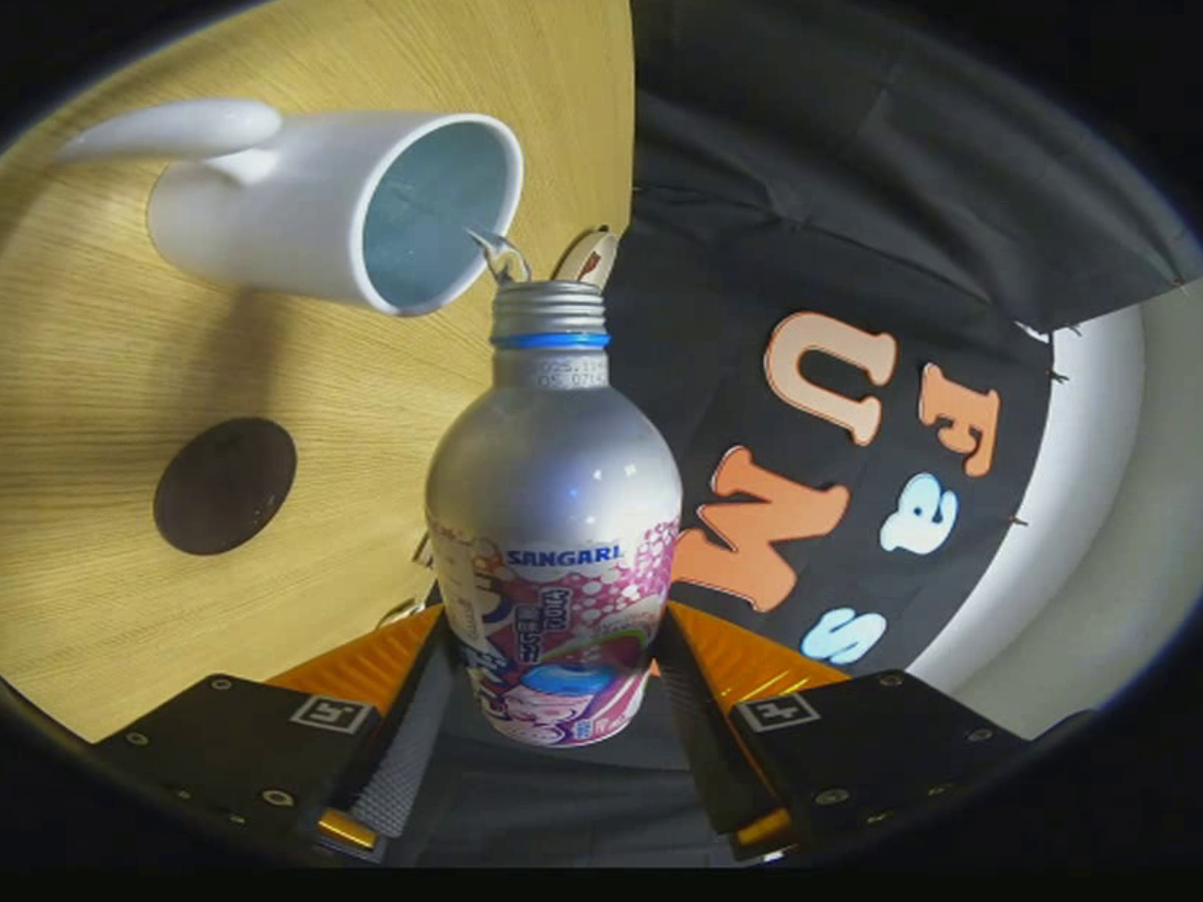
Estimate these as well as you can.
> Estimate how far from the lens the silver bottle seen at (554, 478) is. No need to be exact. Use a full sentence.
From where the picture was taken, the silver bottle seen at (554, 478) is about 10 cm away.
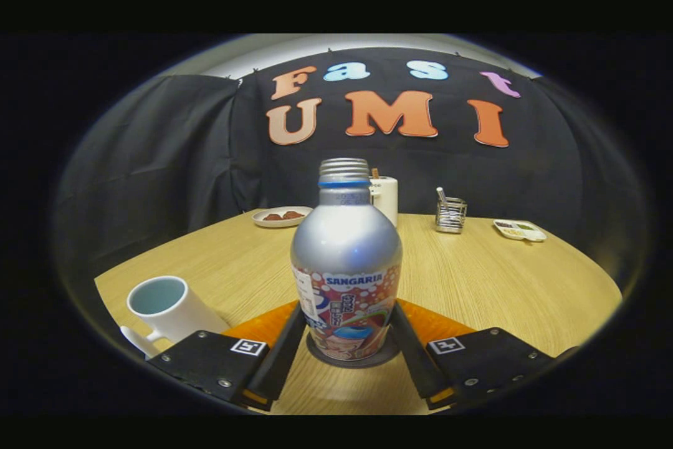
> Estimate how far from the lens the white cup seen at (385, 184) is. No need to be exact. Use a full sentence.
From where the picture was taken, the white cup seen at (385, 184) is about 53 cm away.
